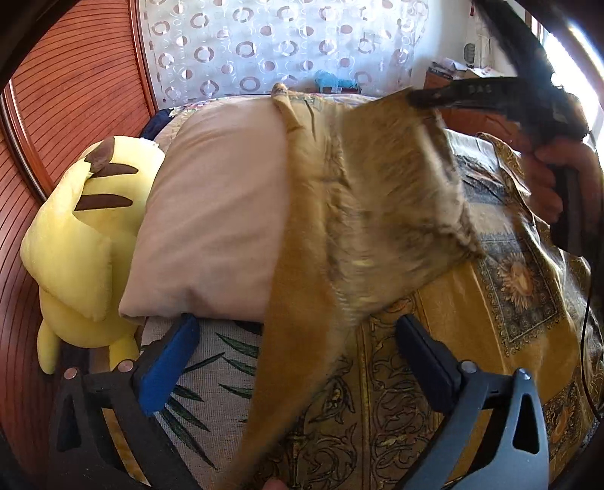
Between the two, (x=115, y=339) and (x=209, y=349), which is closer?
(x=209, y=349)

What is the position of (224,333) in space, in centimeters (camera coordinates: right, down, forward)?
(-3.5, 3.8, 10.4)

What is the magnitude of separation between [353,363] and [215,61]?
76.77 inches

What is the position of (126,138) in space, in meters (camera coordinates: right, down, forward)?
(-0.304, -0.207, 0.296)

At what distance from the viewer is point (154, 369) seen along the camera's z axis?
0.06 meters

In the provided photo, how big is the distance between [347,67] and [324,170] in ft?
6.27

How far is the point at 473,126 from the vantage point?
111.0 centimetres

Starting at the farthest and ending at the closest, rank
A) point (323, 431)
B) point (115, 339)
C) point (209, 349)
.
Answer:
1. point (115, 339)
2. point (209, 349)
3. point (323, 431)

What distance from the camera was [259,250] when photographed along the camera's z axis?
0.10 m

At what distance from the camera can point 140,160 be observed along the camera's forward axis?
0.993 feet

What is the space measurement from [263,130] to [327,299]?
0.13 meters

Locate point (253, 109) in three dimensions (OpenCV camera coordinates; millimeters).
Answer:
(-37, -127, 174)

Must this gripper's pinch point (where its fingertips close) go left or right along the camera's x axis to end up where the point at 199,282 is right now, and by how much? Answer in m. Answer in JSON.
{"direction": "left", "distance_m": 0.044}

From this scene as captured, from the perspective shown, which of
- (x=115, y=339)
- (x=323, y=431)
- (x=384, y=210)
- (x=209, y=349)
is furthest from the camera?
(x=115, y=339)

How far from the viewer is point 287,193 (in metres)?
0.12

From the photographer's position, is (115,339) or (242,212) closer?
(242,212)

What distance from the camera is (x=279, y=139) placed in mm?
143

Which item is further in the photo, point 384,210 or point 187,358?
point 384,210

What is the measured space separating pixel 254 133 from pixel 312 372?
154mm

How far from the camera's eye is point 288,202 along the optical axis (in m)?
0.12

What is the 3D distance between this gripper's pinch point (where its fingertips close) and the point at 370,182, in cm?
9.2

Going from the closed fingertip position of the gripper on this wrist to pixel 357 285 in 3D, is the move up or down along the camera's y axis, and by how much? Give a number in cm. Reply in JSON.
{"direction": "up", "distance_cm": 2.0}

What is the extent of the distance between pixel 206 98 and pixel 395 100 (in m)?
1.87

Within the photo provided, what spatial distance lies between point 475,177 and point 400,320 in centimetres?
20.4

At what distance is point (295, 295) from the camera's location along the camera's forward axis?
94 millimetres

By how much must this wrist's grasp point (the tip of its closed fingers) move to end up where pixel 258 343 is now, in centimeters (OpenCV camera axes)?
(-1.8, 0.7, -2.7)

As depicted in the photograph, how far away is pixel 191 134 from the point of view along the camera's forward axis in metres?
0.17
